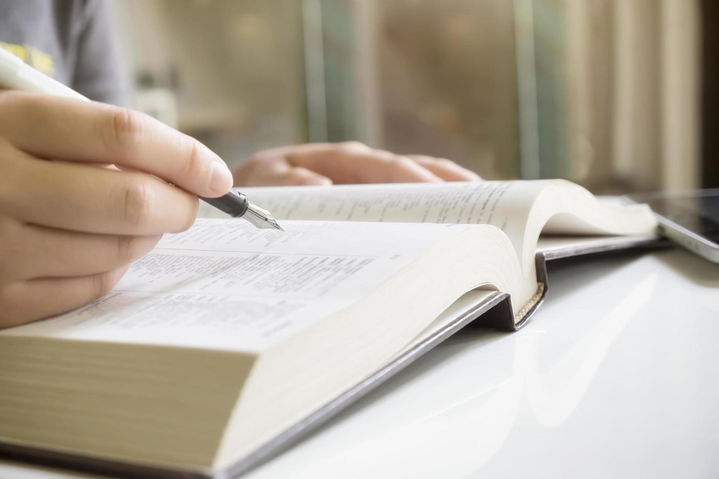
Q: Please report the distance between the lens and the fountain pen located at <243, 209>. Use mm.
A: 348 mm
